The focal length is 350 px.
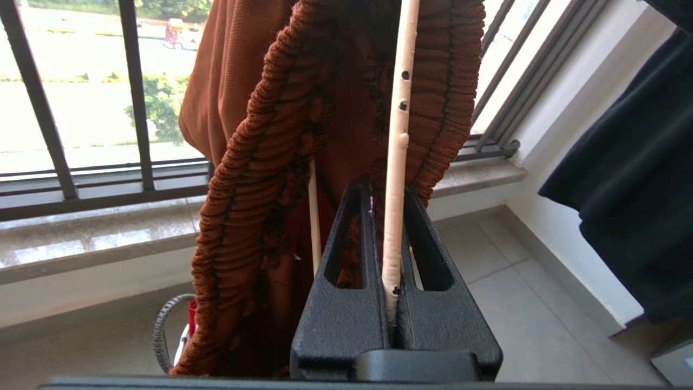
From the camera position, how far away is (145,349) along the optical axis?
0.852m

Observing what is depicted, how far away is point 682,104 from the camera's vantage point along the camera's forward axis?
1.831 ft

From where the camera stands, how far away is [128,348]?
84.2 centimetres

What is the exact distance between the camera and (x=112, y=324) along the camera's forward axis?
2.840 ft

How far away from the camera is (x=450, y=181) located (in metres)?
1.305

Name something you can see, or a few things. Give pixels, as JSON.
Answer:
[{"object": "dark cloth", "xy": [622, 190]}, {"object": "gathered waistband", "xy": [260, 163]}, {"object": "hanger", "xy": [398, 136]}]
